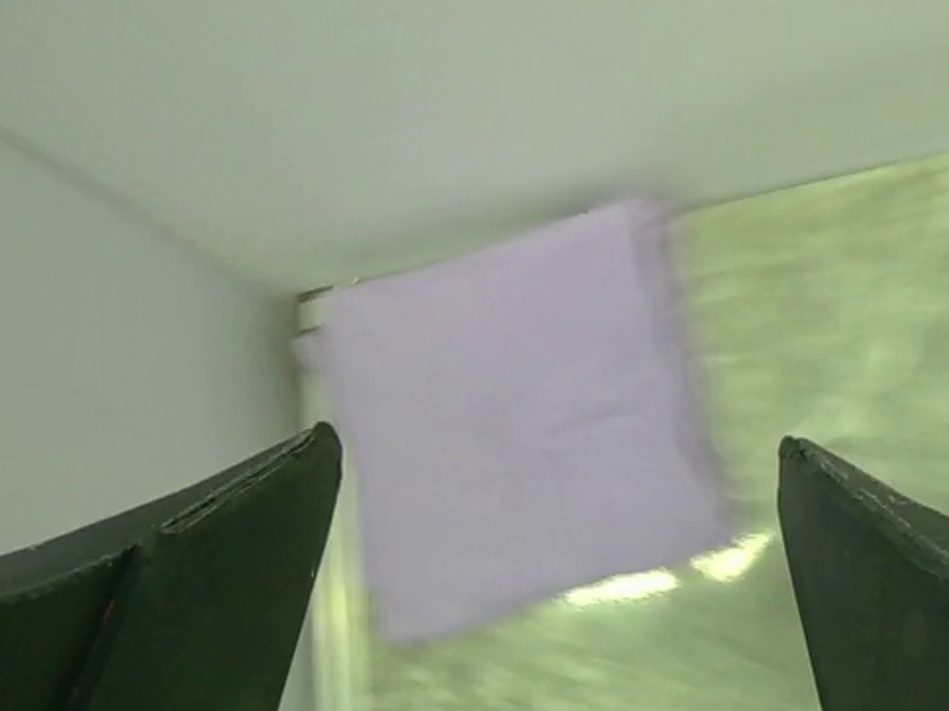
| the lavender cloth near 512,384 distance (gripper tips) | 34 cm. |
